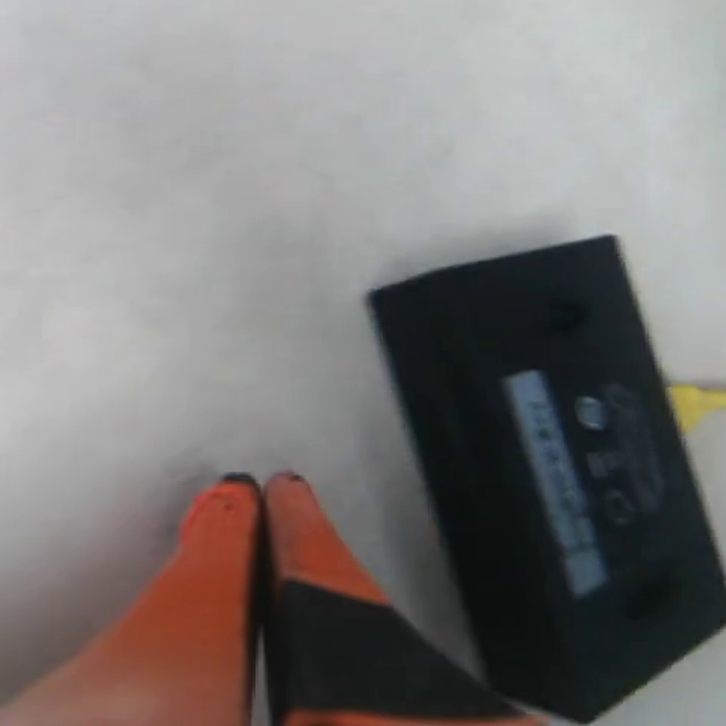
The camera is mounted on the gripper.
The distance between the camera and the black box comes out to 13 centimetres.
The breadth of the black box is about 5 centimetres.
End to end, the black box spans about 8 centimetres.
